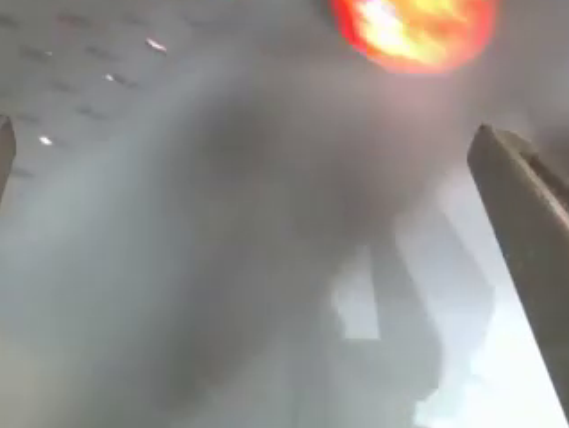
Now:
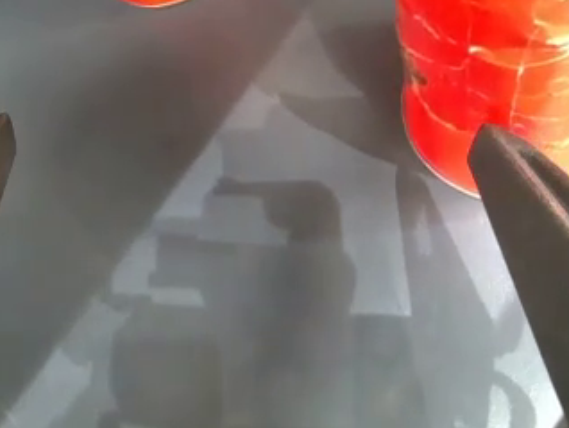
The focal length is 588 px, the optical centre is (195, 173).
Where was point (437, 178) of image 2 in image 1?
out of view
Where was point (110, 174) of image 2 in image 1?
[326, 199]
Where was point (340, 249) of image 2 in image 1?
hidden
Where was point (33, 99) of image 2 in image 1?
[255, 120]
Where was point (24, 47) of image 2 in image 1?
[249, 73]
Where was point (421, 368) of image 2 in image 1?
out of view
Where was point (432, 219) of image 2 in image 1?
out of view
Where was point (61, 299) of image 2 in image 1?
[269, 300]
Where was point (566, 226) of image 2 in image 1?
on the gripper
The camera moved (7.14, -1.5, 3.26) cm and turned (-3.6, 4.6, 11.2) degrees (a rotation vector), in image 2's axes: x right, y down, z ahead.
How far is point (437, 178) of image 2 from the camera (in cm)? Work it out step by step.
In image 1: out of view, so can't triangulate
Depth ~ 19.4 cm
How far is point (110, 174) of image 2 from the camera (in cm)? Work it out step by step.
In image 1: (326, 199)
Lens distortion: small
With the camera's turn undone = (326, 199) rotated by (3.6, -4.6, -11.2) degrees = (276, 141)
Shift in x = 276 - 110 = 166 px
Pixels from centre = 276 - 195 = 81 px
Depth = (focal length * move right - pixels from centre * move ahead) / shift = (588 * 7.14 - 81 * 3.26) / 166 = (4198.32 - 264.06) / 166 = 3934.26 / 166 = 23.7 cm
